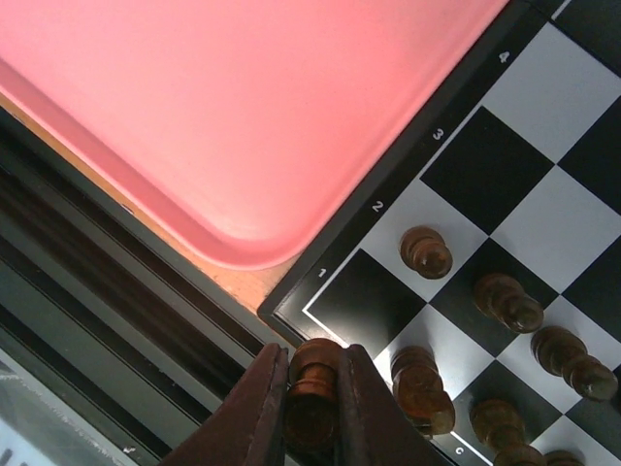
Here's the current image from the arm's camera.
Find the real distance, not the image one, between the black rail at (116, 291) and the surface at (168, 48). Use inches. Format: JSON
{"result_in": 4.4}
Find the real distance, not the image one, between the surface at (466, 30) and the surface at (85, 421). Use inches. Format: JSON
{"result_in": 9.3}
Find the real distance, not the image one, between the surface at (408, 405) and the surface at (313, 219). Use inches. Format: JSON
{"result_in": 2.8}
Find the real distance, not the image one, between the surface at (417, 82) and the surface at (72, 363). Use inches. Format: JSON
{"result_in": 7.8}
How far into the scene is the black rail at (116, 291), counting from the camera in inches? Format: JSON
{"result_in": 7.1}
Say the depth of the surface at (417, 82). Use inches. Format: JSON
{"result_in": 5.4}
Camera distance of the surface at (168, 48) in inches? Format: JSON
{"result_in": 5.9}
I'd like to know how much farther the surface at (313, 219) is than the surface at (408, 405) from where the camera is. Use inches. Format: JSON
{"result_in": 1.4}
